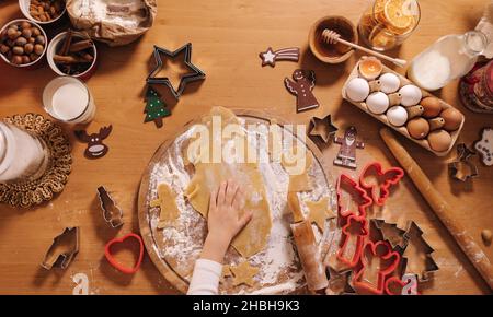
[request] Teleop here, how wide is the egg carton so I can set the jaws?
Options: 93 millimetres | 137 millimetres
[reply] 93 millimetres
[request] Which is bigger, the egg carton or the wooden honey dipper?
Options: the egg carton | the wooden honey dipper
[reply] the egg carton
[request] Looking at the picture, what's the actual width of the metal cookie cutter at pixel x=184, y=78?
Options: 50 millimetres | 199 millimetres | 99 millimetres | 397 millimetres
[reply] 99 millimetres
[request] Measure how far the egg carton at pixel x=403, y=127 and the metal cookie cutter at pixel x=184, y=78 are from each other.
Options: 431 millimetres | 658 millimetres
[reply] 431 millimetres
